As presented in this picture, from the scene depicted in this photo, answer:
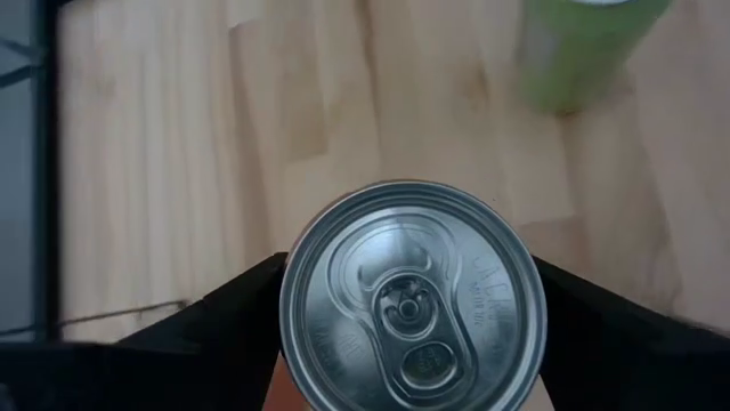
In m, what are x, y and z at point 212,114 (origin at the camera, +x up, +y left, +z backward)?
(0.095, 0.155, -0.368)

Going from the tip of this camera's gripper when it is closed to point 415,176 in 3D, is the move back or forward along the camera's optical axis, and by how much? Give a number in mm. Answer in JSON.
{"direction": "forward", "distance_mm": 188}

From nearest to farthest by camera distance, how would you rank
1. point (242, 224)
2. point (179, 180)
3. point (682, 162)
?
point (682, 162)
point (242, 224)
point (179, 180)

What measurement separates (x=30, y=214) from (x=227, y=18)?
315 mm

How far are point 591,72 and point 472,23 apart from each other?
0.409 feet

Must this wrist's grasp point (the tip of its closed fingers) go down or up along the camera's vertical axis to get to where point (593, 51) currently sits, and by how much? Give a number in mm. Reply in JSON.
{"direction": "up", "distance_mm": 97}

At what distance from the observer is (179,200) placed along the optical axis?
37.0 cm

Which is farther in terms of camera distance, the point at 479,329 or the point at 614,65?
the point at 614,65

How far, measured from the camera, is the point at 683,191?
0.788 feet

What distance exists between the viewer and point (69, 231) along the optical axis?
1.364 feet

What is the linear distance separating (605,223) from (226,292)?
0.261 metres

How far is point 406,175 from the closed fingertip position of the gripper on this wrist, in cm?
19.7

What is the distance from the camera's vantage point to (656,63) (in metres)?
0.252

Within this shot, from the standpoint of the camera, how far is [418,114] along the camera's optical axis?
30.2cm

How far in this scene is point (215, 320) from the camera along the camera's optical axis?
65mm

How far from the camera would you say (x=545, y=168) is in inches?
10.56

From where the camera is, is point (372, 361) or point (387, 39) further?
point (387, 39)

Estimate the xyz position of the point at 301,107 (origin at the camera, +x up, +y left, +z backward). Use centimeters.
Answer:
(9.3, 6.0, -33.7)

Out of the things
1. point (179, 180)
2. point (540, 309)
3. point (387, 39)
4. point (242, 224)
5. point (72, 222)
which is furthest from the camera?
point (72, 222)

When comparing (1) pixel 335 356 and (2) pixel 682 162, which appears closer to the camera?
(1) pixel 335 356

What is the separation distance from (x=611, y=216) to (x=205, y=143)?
1.169 feet

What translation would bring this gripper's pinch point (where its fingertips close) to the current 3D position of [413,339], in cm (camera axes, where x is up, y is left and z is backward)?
(-0.8, 0.1, 3.2)

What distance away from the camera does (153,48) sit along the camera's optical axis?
0.404 metres

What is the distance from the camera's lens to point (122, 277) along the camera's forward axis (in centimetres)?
38.3

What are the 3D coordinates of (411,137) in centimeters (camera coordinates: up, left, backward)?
(5.9, -3.5, -30.2)

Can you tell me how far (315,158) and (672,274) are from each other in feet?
0.903

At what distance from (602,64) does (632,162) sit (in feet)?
0.301
